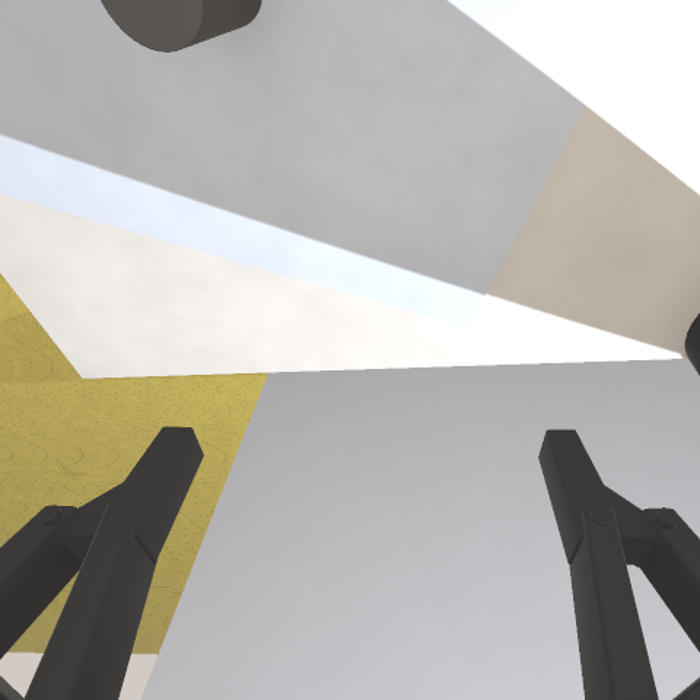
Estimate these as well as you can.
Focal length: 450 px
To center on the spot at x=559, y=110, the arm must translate right.
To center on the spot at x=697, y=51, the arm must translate right.
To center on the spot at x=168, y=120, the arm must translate left.
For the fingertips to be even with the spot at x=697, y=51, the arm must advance 15.9 cm.
